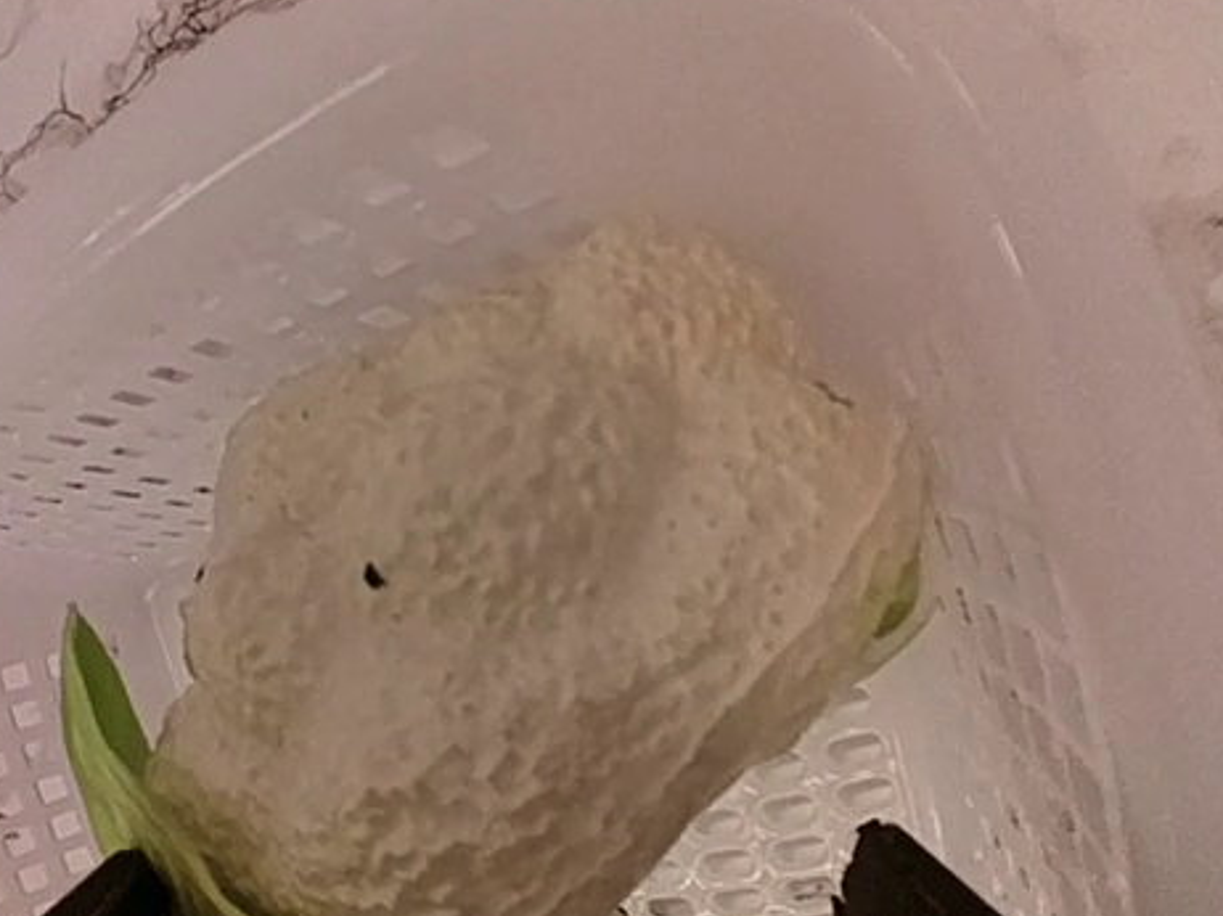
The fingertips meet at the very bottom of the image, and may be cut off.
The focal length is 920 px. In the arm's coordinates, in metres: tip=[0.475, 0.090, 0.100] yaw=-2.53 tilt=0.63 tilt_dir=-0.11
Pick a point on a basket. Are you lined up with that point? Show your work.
Basket: pixel (485, 88)
Spot straight below the gripper: (498, 903)
Error right in the image ~ -0.001 m
Error up in the image ~ 0.087 m
Image right, in the arm's axes = (cos(yaw), sin(yaw)) = (cos(-2.53), sin(-2.53)) = (-0.819, -0.574)
Image up, in the arm's axes = (-sin(yaw), cos(yaw)) = (0.574, -0.819)
Move = error right * image right + error up * image up = -0.001 * (-0.819, -0.574) + 0.087 * (0.574, -0.819) = (0.051, -0.071) m
Target = tip + move = (0.475, 0.090) + (0.051, -0.071) = (0.526, 0.019) m
Length of the move = sqrt(0.051**2 + (-0.071)**2) = 0.087 m
Lined up (within 0.02 m)? 0.087 >= 0.02, so no
